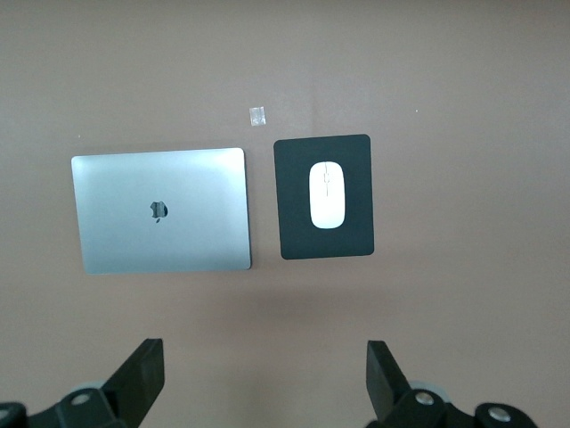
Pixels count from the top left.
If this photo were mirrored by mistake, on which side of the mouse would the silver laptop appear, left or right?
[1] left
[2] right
[2]

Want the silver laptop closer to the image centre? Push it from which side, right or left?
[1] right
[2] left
[2]

